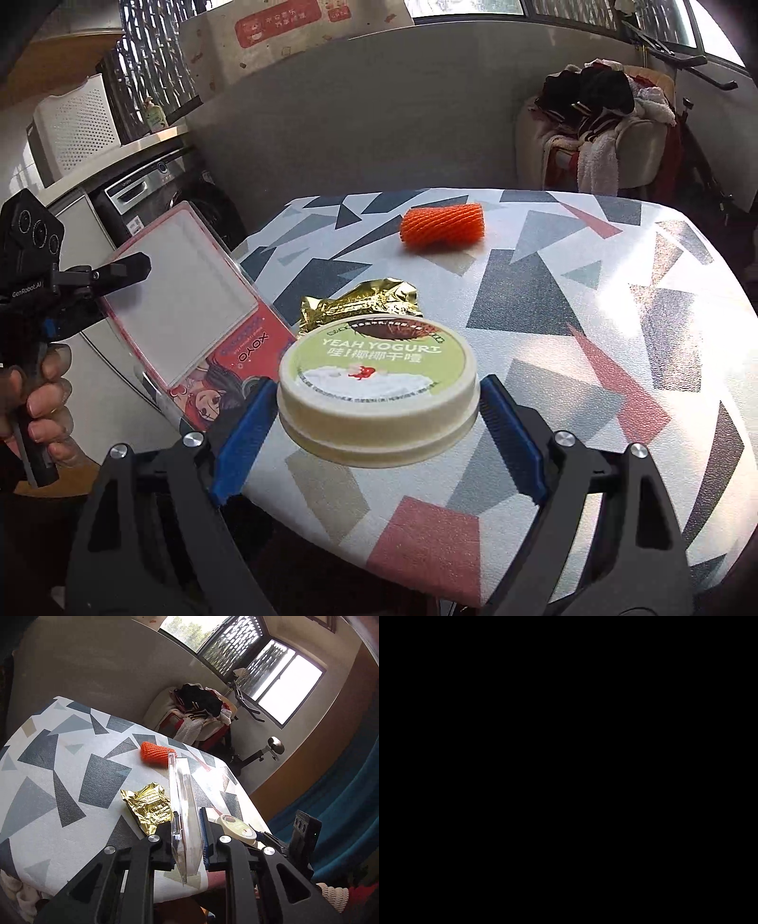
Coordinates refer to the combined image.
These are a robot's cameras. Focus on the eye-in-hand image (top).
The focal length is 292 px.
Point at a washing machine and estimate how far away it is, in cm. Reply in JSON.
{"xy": [152, 189], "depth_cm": 69.0}
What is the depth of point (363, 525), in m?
0.161
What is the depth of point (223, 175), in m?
1.109
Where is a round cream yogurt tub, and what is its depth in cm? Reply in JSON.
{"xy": [379, 360], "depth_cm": 10.7}
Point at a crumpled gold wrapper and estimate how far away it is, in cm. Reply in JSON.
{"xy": [364, 303], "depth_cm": 30.2}
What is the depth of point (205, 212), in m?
0.986
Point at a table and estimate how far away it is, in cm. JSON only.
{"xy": [616, 332], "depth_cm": 20.8}
